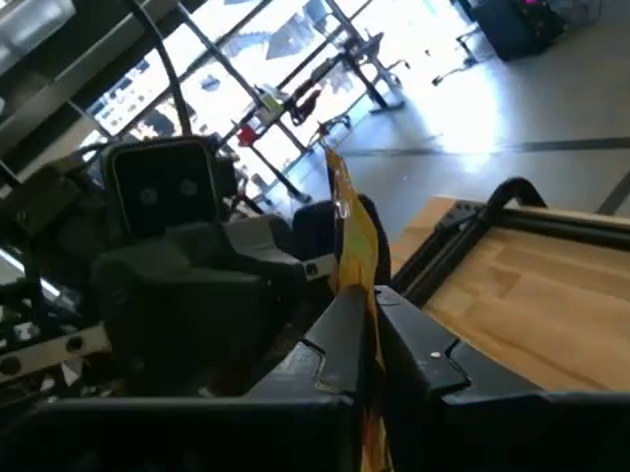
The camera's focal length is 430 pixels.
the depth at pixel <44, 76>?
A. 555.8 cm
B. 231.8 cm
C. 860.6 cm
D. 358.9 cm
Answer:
D
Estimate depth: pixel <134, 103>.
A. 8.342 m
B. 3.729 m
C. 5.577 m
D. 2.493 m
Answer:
B
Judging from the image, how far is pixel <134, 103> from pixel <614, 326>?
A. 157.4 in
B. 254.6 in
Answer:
A
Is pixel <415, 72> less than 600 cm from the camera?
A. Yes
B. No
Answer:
A
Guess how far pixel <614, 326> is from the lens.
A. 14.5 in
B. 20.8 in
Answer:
A
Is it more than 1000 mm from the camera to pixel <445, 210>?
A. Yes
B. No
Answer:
B
